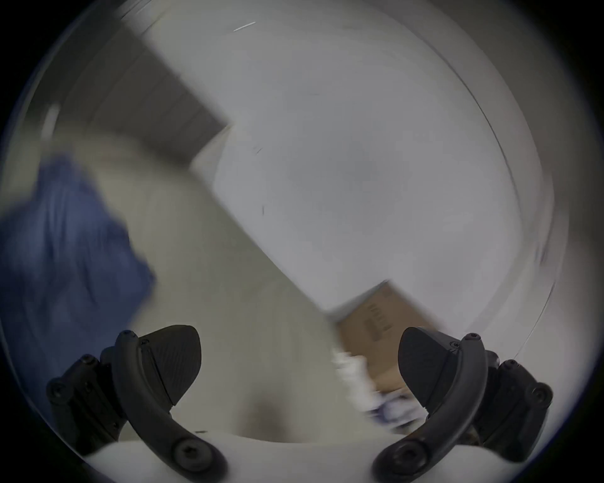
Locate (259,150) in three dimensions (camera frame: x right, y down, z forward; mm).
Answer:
(-269, -582, 1023)

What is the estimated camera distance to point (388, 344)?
743 mm

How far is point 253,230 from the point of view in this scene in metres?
1.114

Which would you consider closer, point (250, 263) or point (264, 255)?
point (250, 263)

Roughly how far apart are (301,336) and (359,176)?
97.3cm

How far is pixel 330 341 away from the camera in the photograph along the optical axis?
85.3 centimetres

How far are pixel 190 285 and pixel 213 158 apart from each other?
955 millimetres

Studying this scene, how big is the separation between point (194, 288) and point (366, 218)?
1.033 m

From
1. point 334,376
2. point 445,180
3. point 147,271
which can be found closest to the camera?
point 147,271

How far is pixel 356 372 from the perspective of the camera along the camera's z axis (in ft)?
2.140

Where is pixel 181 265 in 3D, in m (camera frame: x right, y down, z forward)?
(-0.339, 0.067, 0.429)

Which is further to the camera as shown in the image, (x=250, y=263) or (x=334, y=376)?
(x=250, y=263)

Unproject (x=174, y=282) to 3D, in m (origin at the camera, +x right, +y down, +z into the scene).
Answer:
(-0.319, 0.100, 0.367)

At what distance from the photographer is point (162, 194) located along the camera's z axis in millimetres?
539

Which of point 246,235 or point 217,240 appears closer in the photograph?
point 217,240

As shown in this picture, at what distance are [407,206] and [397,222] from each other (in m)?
0.140

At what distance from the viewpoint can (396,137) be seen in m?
1.003

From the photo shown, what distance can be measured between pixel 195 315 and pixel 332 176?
1.017 metres

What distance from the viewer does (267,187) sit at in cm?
107.0

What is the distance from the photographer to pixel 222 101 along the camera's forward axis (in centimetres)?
93.3

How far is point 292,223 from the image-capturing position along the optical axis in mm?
1112

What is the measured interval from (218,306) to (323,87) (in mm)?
1404

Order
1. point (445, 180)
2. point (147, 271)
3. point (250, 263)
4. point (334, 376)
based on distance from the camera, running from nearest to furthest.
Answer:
point (147, 271)
point (334, 376)
point (250, 263)
point (445, 180)
